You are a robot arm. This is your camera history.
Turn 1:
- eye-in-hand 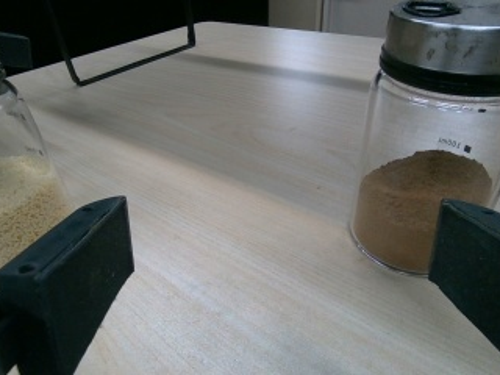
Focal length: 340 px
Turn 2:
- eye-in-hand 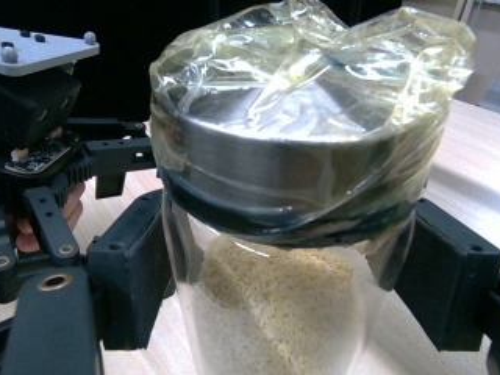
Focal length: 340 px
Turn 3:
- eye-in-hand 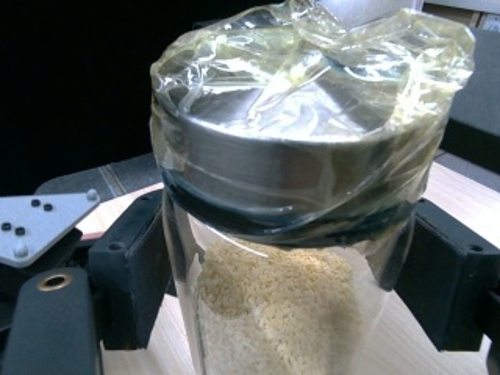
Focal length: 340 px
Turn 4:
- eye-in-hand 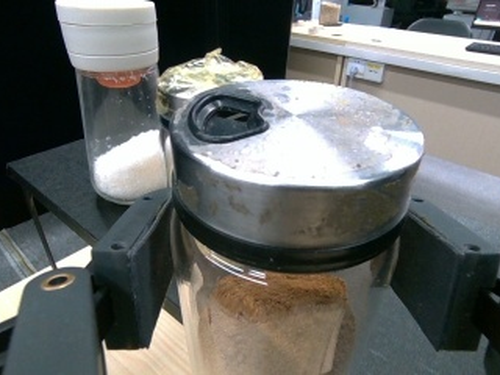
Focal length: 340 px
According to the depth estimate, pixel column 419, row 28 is 221.2cm from the camera.
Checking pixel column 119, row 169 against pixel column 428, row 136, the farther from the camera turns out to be pixel column 428, row 136.
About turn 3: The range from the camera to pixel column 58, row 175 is 124.9cm.
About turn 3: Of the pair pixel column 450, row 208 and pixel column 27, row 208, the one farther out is pixel column 450, row 208.
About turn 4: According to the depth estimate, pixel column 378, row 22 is 369.2cm from the camera.
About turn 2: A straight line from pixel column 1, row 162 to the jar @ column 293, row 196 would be 17.3cm long.
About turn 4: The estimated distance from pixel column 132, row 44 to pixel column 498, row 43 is 189.0cm.
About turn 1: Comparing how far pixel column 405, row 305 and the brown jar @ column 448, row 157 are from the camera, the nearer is the brown jar @ column 448, row 157.
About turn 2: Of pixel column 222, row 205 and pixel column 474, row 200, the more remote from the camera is pixel column 474, row 200.
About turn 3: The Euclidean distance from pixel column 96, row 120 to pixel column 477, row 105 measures 125.6cm.
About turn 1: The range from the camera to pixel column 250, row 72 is 40.5cm.
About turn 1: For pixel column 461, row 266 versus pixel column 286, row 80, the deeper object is pixel column 286, row 80.
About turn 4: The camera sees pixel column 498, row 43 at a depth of 154.6cm.
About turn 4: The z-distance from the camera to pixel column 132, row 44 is 20.4cm.
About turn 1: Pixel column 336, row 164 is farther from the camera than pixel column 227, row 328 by 9.6cm.
